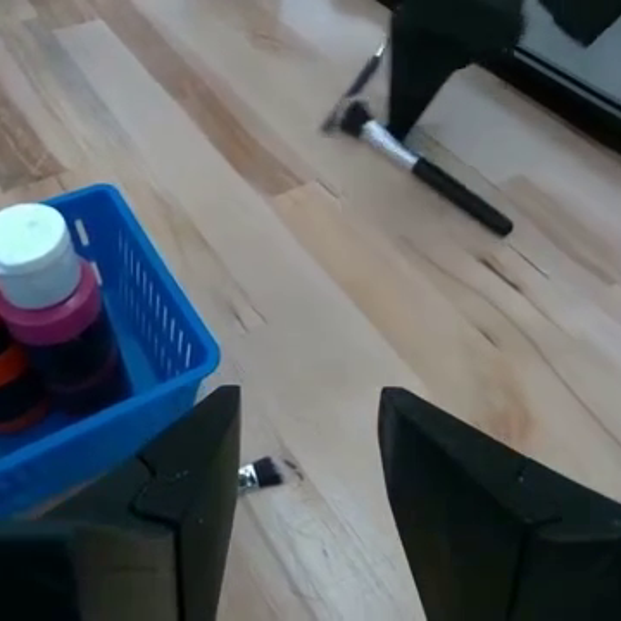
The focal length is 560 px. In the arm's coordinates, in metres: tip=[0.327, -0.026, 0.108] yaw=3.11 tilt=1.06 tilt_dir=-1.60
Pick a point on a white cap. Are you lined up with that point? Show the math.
White cap: at (23, 240)
Where the gripper would land if it went straight down: (291, 582)
Gap right in the picture: about -0.082 m
Gap up in the picture: about 0.068 m
Picture right, in the arm's axes = (cos(yaw), sin(yaw)) = (cos(3.11), sin(3.11)) = (-1.000, 0.032)
Picture up, in the arm's axes = (-sin(yaw), cos(yaw)) = (-0.032, -1.000)
Move = gap right * picture right + gap up * picture up = -0.082 * (-1.000, 0.032) + 0.068 * (-0.032, -1.000) = (0.080, -0.071) m
Goal = tip + move = (0.327, -0.026) + (0.080, -0.071) = (0.407, -0.097) m
Length of the move = sqrt(0.080^2 + (-0.071)^2) = 0.107 m
Lined up (within 0.02 m)? 0.107 >= 0.02, so no
